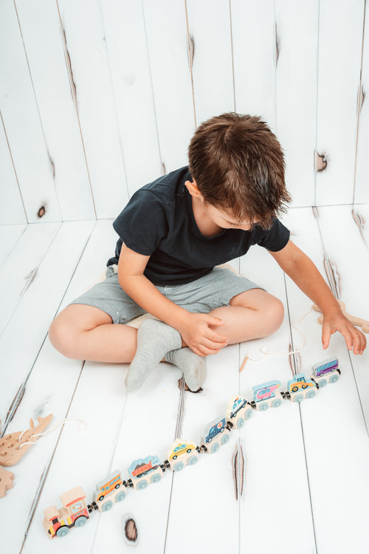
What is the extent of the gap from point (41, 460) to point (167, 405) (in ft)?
0.74

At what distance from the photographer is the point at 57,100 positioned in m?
1.54

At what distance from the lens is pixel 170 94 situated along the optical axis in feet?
4.93

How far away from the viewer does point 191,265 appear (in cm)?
105

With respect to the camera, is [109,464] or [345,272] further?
[345,272]

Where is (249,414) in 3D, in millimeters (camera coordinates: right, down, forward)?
(107, 228, 875)

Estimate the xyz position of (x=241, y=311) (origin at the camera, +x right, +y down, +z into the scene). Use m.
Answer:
(0.11, 0.07, 1.02)

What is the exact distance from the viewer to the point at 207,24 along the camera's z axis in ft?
4.60

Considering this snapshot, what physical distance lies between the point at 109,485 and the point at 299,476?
0.28m

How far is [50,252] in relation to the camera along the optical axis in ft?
4.99

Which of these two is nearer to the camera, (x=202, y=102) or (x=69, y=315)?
(x=69, y=315)

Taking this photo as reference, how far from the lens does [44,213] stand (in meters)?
1.73

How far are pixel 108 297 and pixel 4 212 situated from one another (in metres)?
0.84

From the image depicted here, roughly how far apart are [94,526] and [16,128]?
1.24 meters

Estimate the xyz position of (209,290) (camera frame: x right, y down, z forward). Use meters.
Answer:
(0.05, 0.03, 1.10)

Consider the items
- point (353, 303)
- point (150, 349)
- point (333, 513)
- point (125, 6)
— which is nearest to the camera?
point (333, 513)

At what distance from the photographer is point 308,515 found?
28.1 inches

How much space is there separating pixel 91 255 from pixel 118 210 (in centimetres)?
27

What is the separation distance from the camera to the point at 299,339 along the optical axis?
1.06 meters

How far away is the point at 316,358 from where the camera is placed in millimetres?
1003

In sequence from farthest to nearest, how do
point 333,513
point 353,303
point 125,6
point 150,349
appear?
point 125,6 > point 353,303 > point 150,349 > point 333,513

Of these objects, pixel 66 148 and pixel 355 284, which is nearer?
pixel 355 284

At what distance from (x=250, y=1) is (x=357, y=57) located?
12.7 inches
